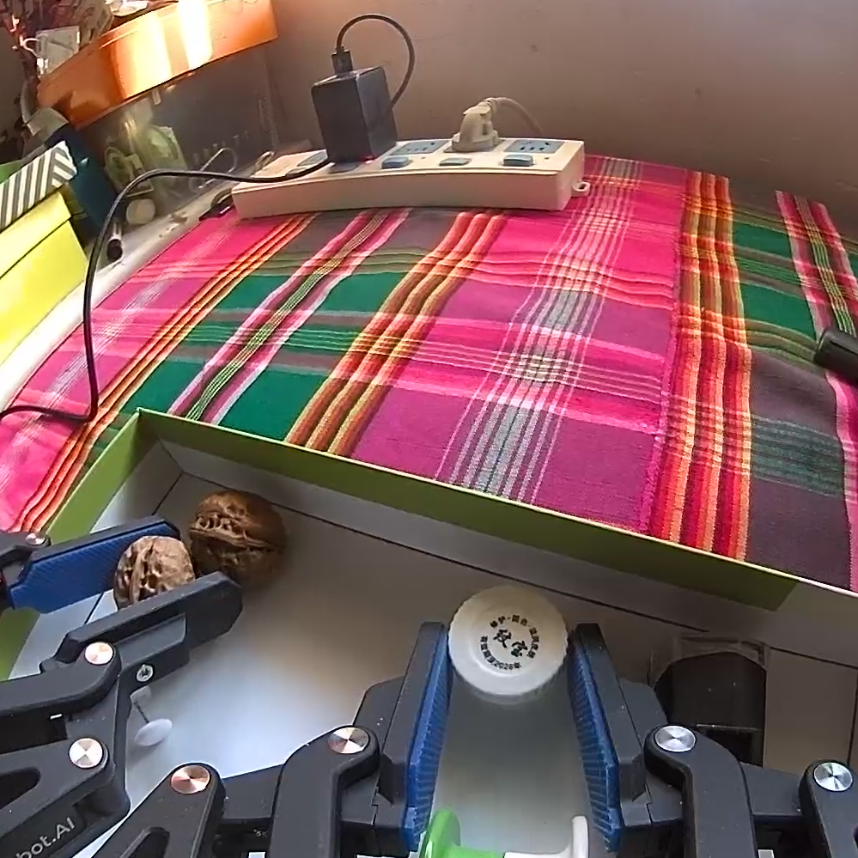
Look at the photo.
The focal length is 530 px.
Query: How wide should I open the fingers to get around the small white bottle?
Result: roughly 1.0 in
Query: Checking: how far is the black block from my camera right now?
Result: roughly 3.9 in
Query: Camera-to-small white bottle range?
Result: roughly 4.4 in
